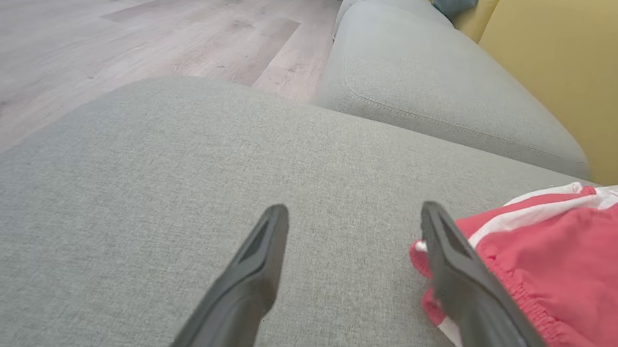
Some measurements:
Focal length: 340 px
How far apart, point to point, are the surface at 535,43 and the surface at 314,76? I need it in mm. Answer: It's about 894 mm.
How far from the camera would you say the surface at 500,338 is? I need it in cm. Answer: Estimated at 5.8 cm.
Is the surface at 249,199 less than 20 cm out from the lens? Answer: No
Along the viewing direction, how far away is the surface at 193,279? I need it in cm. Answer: It's about 20.1 cm away.
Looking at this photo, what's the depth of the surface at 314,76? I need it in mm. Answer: Maybe 1573 mm.
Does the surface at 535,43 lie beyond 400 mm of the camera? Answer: Yes
